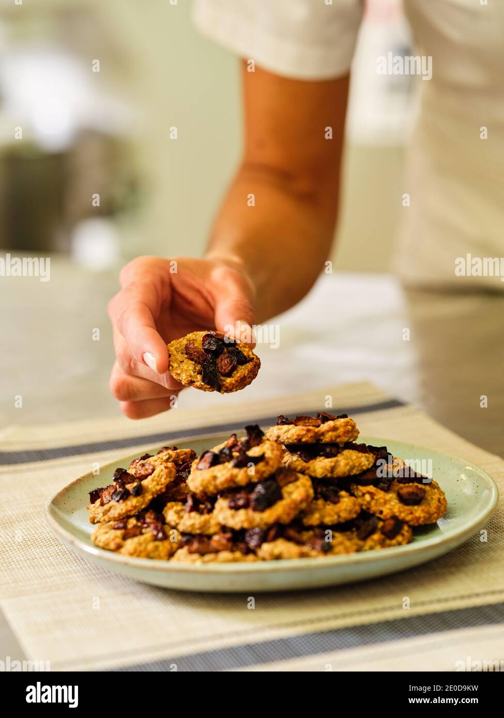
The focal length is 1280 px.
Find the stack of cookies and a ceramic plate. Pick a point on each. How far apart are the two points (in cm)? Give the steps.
Stack of cookies: pixel (266, 498), depth ~ 75.5 cm
Ceramic plate: pixel (297, 571), depth ~ 72.7 cm
Offset in the image plane ~ 4.2 cm
Depth offset = 75.5 - 72.7 = 2.8 cm
Straight-line distance = sqrt(offset in the image plane**2 + depth offset**2) = sqrt(4.2**2 + 2.8**2) = 5.0 cm
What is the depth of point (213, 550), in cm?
75.7
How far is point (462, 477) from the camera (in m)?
0.869
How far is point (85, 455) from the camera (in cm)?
102.3
